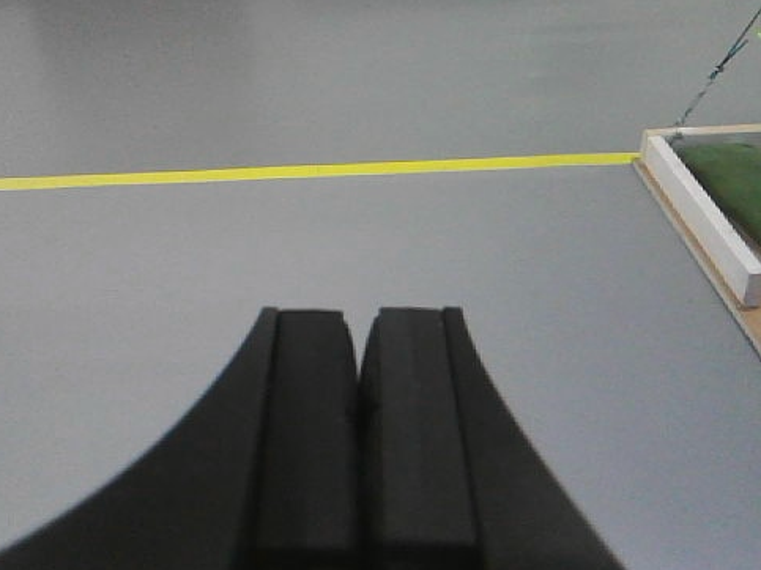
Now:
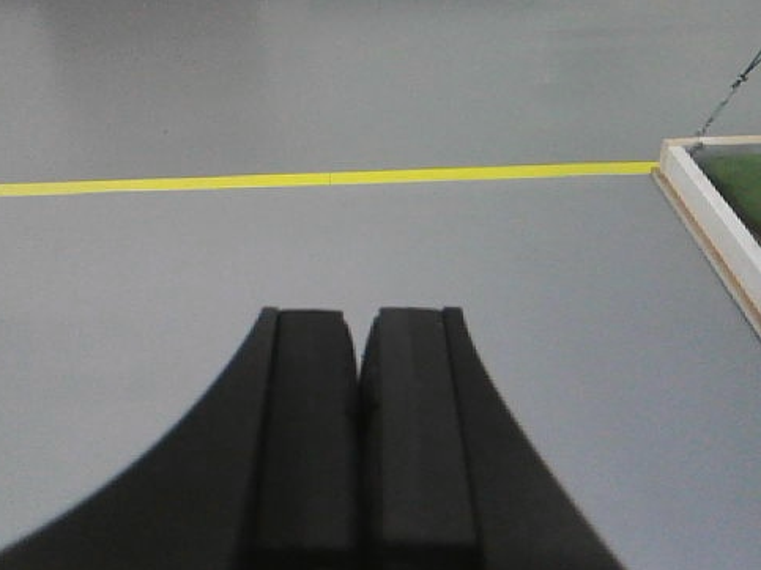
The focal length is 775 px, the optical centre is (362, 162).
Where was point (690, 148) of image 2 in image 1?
[669, 138]
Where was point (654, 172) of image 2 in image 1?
[635, 161]
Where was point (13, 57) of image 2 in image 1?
[3, 55]
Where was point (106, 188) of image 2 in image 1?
[97, 182]
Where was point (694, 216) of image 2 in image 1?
[673, 204]
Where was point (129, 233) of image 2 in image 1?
[121, 225]
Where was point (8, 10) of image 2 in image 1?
out of view
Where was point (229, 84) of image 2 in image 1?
[218, 80]
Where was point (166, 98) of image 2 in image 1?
[156, 94]
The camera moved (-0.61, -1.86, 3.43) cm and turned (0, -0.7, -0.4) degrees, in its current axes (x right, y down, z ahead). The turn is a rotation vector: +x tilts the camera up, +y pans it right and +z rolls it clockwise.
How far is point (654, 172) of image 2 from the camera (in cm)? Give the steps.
In image 1: (635, 161)
Lens distortion: small
With the camera's turn undone = (635, 161) rotated by (0, 0.7, 0.4) degrees = (646, 163)
Disparity in y = 163 - 172 = -9 px, too small to triangulate
Estimated depth: about 181.0 cm
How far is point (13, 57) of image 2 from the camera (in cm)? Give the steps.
In image 1: (3, 55)
Lens distortion: small
With the camera's turn undone = (3, 55) rotated by (0, 0.7, 0.4) degrees = (15, 53)
Disparity in y = 53 - 57 = -4 px, too small to triangulate
Estimated depth: about 259.0 cm
